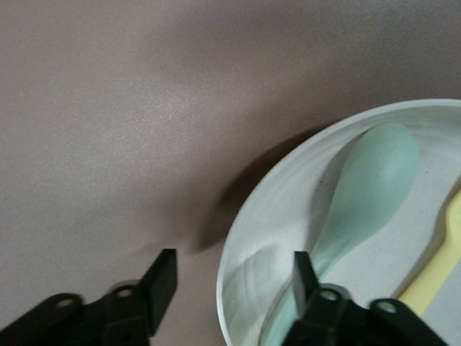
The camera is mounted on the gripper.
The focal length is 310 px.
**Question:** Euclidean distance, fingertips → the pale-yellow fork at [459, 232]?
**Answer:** 0.127 m

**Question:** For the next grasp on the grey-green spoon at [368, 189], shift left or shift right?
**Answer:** Right

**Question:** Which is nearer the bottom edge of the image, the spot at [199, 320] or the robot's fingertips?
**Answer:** The spot at [199, 320]

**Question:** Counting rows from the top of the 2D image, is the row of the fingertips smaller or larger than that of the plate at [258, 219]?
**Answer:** Larger

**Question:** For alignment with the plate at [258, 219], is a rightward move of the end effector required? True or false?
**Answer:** True

